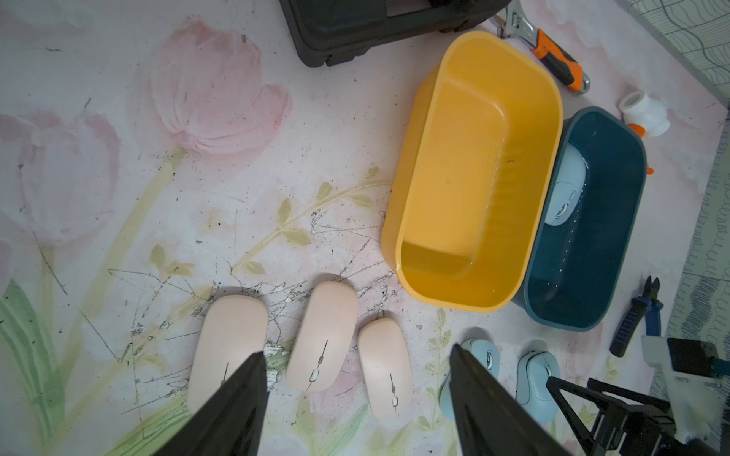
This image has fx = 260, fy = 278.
is the spot at pixel <130, 128> more distant from the lens than the spot at pixel <644, 125>
Reply YES or NO.
NO

Determine whether the spot at pixel <407, 106> is located at a distance greater than 6.8 inches from the camera. Reply YES or NO.
YES

How far off is the spot at pixel <613, 101> from whoever took this picture in inches? Leave out the unit.
15.6

Any idea how far the spot at pixel <166, 388> is from the spot at pixel <407, 106> in inches? Leave out the unit.
14.1

For this image, is the spot at pixel <492, 211> less than 6 inches away from the camera? Reply YES or NO.
NO

